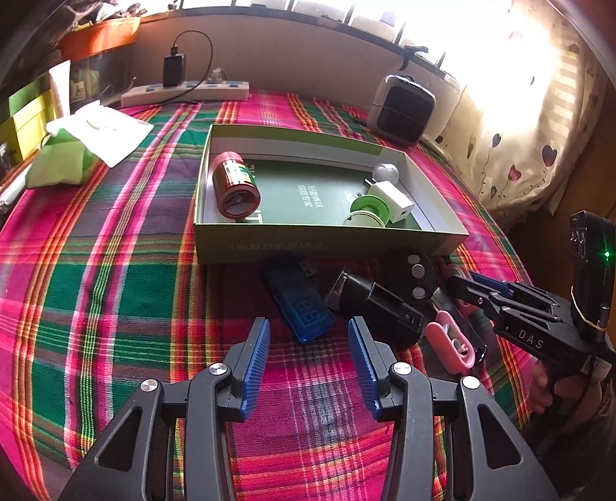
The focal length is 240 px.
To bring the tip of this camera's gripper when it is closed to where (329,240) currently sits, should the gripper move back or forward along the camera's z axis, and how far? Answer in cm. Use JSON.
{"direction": "forward", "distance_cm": 2.0}

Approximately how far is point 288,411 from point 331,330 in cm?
5.6

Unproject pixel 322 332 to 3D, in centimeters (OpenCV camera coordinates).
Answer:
(0.9, 3.9, 12.8)

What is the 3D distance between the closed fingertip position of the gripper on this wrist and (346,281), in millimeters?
34

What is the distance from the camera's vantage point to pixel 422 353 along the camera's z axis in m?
0.15

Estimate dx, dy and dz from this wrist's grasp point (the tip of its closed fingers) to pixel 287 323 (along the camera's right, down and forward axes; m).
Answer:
(-0.011, 0.001, 0.003)

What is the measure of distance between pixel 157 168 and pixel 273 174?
120mm

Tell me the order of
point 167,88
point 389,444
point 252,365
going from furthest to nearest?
1. point 167,88
2. point 389,444
3. point 252,365

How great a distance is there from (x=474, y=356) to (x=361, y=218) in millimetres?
146

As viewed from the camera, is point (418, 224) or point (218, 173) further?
point (418, 224)

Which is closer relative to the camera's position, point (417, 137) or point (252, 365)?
point (252, 365)

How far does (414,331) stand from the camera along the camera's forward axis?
0.435 feet

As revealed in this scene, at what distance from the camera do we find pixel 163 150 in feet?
0.67

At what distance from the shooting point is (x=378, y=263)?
185 millimetres

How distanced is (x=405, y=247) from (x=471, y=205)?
0.29m

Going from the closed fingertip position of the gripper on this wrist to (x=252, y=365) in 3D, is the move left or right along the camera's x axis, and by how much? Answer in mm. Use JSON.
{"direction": "left", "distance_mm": 20}

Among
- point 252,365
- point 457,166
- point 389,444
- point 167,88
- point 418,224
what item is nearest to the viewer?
point 252,365

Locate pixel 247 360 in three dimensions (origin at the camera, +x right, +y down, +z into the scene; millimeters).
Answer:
(-23, 38, 83)

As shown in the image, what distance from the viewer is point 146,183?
17.3 cm

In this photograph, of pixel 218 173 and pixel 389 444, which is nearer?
pixel 389 444

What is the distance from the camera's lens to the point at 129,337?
102 millimetres

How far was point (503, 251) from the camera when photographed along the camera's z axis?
0.29 meters

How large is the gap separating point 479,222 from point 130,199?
1.531 feet

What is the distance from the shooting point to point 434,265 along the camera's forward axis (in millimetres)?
207

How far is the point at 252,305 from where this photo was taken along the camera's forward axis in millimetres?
137

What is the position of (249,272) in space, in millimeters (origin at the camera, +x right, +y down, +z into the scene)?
(-37, 7, 150)

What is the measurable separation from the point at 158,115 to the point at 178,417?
1.288 ft
